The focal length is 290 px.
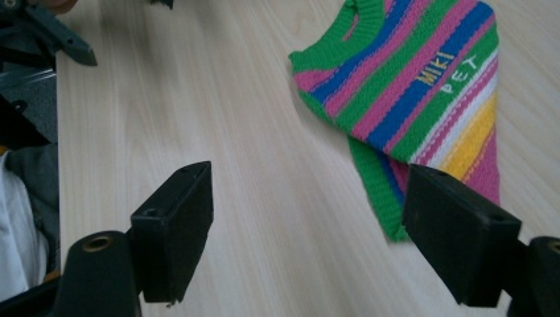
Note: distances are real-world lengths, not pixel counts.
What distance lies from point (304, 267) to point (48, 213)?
0.987 ft

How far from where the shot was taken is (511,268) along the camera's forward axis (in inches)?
2.56

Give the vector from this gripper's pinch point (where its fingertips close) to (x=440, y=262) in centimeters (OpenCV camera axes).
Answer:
(3.5, 2.2, -3.4)

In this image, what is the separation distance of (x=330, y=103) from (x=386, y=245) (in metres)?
0.107

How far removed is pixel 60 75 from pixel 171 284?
314mm

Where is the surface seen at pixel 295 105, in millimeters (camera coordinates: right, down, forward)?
(13, -45, 242)

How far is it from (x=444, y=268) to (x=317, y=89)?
0.557 ft

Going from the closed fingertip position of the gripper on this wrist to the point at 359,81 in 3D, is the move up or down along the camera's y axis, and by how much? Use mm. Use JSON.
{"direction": "up", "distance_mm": 67}

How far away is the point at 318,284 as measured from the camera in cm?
18.6

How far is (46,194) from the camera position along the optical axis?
331 mm

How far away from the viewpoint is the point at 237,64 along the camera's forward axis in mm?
267

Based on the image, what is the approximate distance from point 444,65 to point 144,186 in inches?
9.87

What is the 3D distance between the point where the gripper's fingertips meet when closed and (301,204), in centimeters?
10.0

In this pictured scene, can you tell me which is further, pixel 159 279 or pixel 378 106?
pixel 378 106

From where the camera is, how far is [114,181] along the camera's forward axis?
0.759 ft

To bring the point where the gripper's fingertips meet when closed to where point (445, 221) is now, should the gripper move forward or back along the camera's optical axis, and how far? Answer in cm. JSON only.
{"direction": "back", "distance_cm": 3.6}

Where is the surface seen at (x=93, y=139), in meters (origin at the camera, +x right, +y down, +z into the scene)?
(-0.164, -0.017, 0.250)

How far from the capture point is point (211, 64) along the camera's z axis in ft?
0.887

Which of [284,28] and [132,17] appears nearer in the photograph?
[284,28]

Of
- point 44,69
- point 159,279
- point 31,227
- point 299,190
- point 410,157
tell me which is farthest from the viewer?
point 44,69

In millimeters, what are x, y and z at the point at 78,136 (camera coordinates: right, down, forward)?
(-178, -19, 252)

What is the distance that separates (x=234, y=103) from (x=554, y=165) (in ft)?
0.796

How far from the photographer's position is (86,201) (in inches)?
8.93

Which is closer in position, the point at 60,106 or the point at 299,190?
the point at 299,190

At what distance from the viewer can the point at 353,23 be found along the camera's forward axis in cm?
26.2

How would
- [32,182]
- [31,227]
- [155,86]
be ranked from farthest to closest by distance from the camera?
[32,182], [31,227], [155,86]

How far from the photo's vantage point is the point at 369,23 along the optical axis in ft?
0.837
